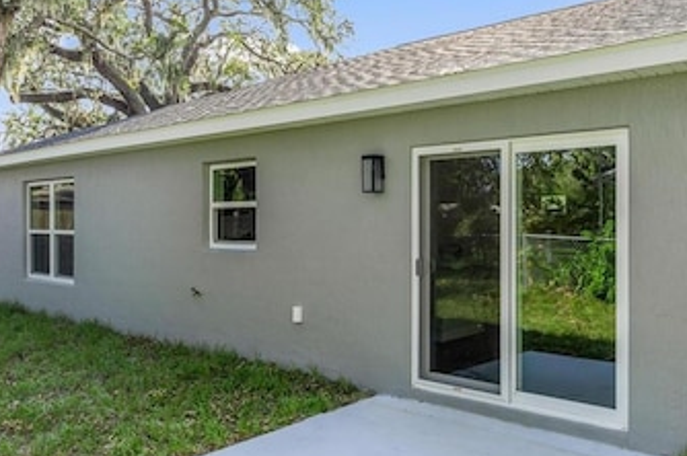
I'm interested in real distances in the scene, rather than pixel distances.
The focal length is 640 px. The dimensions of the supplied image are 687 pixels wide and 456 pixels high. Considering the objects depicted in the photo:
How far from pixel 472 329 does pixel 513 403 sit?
65 cm

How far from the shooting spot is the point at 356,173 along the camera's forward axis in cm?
576

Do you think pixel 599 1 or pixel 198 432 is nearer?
pixel 198 432

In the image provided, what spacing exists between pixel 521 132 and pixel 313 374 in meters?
3.04

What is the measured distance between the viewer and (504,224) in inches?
186

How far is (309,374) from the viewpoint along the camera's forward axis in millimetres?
6147

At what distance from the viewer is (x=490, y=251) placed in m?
4.86

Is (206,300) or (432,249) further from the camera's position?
(206,300)

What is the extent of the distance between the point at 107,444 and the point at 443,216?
2988 millimetres

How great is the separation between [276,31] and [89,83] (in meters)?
6.43

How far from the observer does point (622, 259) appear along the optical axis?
13.7 ft

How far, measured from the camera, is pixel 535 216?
182 inches

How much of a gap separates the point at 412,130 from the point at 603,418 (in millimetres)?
2645

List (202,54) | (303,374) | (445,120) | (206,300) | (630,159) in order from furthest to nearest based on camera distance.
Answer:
(202,54), (206,300), (303,374), (445,120), (630,159)

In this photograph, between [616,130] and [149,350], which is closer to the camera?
[616,130]

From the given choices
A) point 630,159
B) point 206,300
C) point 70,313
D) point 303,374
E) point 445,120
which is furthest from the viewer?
point 70,313

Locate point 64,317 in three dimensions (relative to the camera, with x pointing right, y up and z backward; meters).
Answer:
(-4.02, -1.30, -9.65)

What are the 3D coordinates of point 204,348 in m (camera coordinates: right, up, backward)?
(-1.55, -1.36, -7.38)

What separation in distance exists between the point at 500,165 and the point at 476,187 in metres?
0.29

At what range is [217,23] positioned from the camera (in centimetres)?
2130

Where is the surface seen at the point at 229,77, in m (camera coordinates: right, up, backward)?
(-3.81, 5.15, -22.15)

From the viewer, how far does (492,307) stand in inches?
191

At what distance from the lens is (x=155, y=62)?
19.6 metres
